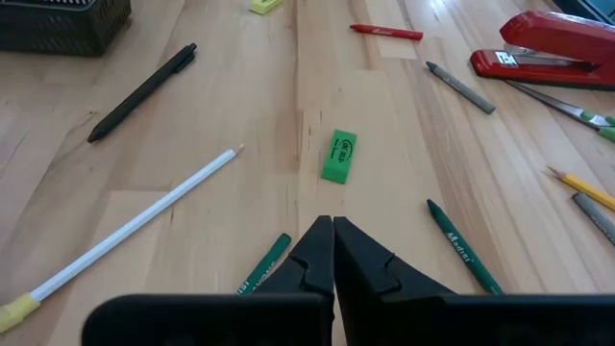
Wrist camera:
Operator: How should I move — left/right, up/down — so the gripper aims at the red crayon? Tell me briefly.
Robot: Go 8.4 centimetres right and 8.4 centimetres up.
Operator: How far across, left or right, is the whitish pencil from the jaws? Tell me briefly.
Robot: Approximately 12.2 centimetres left.
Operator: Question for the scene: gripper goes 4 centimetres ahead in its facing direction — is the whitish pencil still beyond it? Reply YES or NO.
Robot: YES
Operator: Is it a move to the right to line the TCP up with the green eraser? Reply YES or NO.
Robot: YES
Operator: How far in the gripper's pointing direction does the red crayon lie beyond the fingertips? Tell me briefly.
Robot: The red crayon is 30.9 centimetres ahead.
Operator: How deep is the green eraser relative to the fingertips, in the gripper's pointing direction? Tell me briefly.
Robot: Around 14.1 centimetres to go.
